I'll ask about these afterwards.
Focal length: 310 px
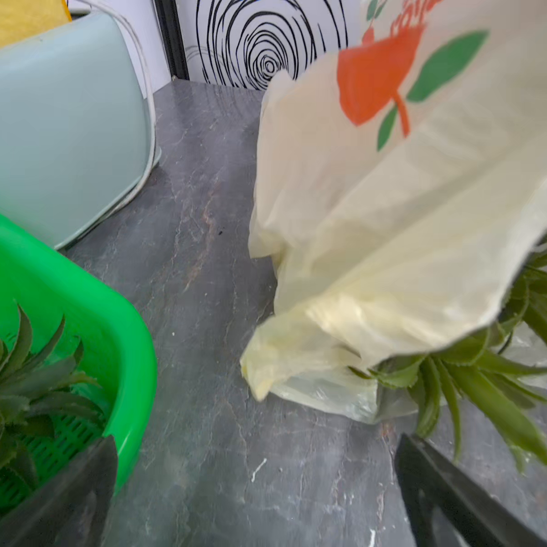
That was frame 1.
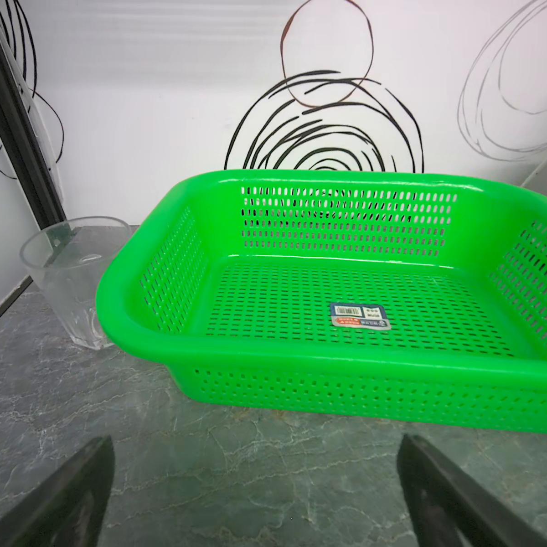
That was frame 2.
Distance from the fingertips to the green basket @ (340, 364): 0.068 metres.
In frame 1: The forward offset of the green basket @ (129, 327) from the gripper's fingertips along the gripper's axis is 0.071 metres.
